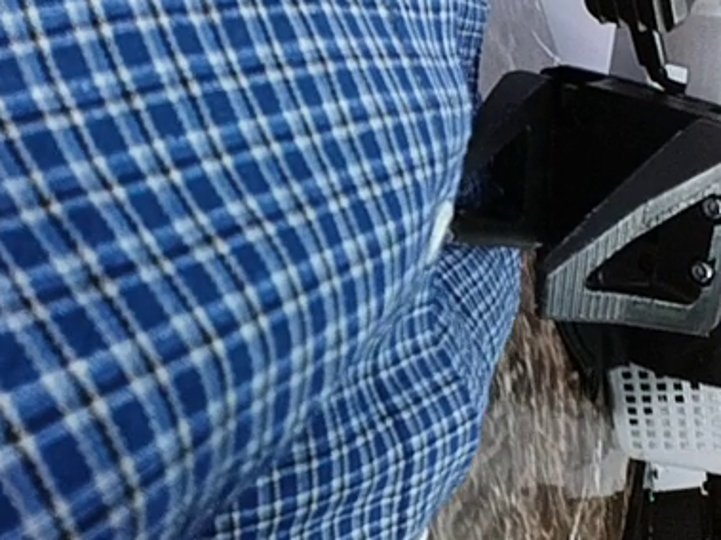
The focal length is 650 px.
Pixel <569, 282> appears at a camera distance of 15.8 centimeters.
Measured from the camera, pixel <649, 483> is 60.3 centimeters away.
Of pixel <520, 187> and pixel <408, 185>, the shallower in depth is pixel <408, 185>.
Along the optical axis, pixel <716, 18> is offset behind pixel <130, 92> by 9.8 centimeters.
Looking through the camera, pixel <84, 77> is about 7.7 centimeters away.
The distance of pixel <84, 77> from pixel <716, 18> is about 19.2 centimeters.
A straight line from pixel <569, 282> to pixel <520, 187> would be 8.0 centimeters long.
